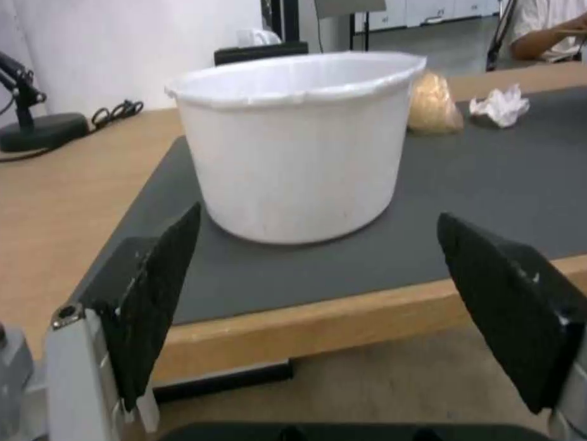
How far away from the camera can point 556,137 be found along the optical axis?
1.280 ft

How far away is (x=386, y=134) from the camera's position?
0.744ft

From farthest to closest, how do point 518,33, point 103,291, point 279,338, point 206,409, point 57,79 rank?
point 518,33 → point 206,409 → point 57,79 → point 279,338 → point 103,291

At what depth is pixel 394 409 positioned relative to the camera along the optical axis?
104.2cm

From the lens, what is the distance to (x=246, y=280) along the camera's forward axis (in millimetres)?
223

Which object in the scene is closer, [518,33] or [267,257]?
[267,257]

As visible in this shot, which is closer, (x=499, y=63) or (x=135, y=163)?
(x=135, y=163)

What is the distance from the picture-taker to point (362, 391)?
1.096 m

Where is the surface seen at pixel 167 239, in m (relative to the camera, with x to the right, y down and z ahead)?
(-0.042, 0.005, 0.102)

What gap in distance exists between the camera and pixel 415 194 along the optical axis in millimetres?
299

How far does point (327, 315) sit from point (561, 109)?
0.519 m

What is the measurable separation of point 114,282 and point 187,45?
0.742m

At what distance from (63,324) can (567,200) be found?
359mm

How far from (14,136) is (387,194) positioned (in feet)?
2.093

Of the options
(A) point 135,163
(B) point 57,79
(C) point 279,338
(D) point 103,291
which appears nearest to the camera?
(D) point 103,291

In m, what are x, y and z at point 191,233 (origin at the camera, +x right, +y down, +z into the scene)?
(-0.040, 0.004, 0.120)

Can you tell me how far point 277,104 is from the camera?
186 mm

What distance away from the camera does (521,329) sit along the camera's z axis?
0.082 metres

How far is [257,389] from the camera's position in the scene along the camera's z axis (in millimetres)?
1133

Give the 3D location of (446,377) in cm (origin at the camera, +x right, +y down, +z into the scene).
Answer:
(55.6, 42.9, 111.1)

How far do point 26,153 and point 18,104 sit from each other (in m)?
0.087

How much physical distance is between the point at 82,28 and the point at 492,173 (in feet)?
2.692

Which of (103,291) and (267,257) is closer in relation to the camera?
(103,291)
